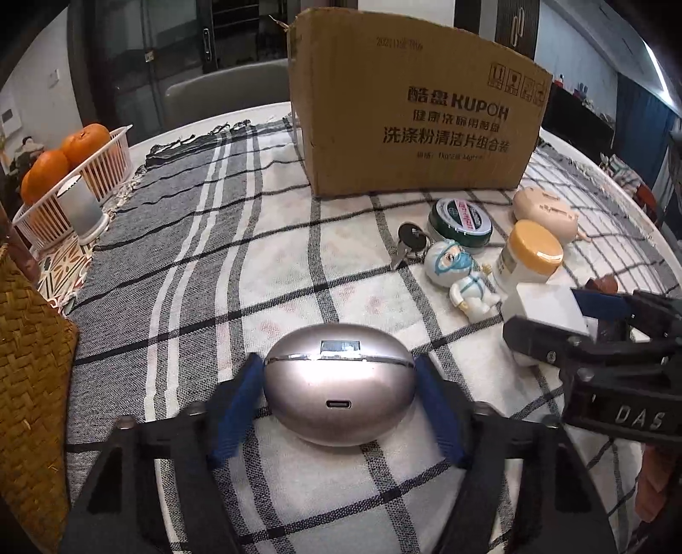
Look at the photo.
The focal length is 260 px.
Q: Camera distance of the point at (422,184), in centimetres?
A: 20.4cm, roughly.
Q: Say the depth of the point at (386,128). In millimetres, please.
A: Roughly 155mm.
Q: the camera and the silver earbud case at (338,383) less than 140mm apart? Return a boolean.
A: true
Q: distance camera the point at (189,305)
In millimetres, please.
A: It's roughly 141mm from the lens.
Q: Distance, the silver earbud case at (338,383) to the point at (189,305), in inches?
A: The distance is about 4.2in.
